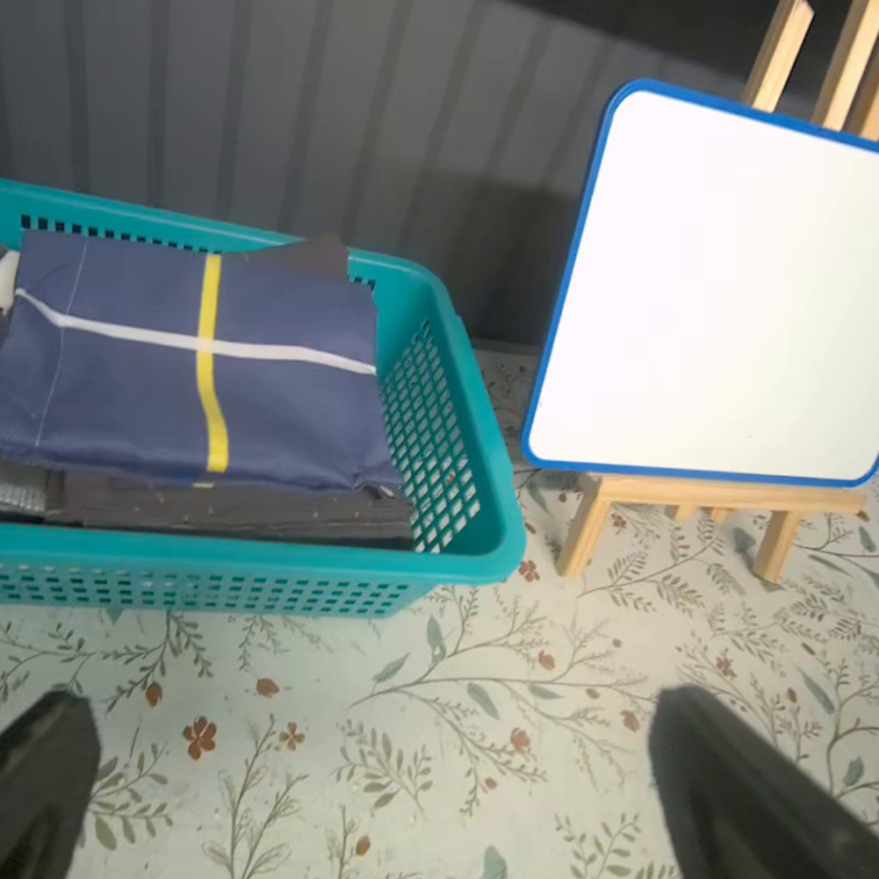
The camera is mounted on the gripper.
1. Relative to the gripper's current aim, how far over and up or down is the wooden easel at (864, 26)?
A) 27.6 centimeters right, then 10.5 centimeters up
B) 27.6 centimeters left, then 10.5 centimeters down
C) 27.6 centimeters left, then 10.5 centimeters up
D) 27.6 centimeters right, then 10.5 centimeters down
A
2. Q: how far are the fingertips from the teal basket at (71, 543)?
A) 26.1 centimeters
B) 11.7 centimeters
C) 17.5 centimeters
C
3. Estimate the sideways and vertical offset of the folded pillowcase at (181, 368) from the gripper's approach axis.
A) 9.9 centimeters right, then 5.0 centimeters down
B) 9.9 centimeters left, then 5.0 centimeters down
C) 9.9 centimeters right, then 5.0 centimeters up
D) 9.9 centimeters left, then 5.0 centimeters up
B
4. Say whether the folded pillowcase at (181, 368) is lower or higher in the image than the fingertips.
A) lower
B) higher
B
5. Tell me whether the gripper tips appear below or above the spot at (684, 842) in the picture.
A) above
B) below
A
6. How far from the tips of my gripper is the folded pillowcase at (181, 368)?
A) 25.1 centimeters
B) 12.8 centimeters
A
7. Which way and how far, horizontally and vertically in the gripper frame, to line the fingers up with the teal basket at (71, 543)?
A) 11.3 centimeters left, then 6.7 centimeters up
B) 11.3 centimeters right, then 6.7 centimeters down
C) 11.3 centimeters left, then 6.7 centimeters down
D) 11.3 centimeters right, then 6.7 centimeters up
C
